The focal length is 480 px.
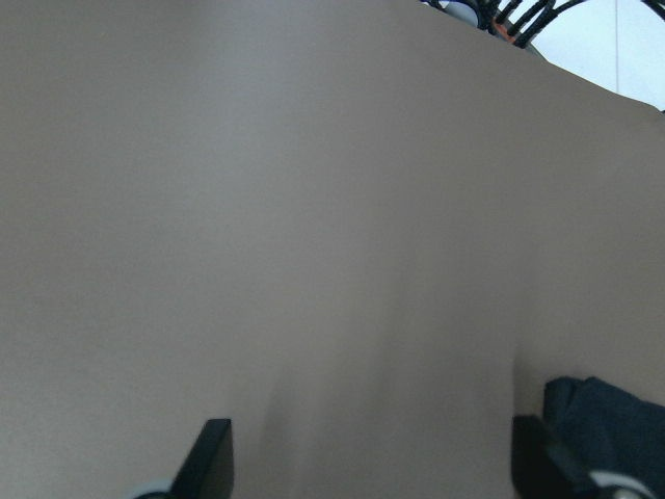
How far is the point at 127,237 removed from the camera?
20.0cm

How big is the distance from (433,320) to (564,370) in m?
0.073

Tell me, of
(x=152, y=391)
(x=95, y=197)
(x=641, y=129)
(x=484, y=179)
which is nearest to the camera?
(x=152, y=391)

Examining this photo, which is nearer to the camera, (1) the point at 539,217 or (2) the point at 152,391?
(2) the point at 152,391

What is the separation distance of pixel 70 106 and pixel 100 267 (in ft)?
0.255

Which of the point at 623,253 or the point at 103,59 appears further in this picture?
the point at 623,253

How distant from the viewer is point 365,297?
0.221 m

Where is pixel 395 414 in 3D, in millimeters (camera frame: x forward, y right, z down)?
(205, 26, 69)

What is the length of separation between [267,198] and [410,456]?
0.129 meters

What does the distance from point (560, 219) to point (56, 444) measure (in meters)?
0.264

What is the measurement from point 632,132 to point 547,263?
13.5 centimetres

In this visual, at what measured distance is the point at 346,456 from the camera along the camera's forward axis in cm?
19.3

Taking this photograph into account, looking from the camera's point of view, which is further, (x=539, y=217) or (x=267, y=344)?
(x=539, y=217)

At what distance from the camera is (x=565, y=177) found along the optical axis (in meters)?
0.288

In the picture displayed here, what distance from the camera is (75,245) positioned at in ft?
0.632

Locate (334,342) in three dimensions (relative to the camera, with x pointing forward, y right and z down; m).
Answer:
(0.209, 0.000, 0.039)

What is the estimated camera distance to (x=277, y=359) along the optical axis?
0.654ft

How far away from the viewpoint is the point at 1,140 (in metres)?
0.199

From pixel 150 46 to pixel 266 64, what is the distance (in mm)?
58

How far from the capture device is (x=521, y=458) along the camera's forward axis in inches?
5.41

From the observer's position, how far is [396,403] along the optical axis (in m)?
0.207

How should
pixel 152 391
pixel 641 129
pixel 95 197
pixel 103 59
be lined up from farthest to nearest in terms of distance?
1. pixel 641 129
2. pixel 103 59
3. pixel 95 197
4. pixel 152 391

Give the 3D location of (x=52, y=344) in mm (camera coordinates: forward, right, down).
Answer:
(177, -103, 34)
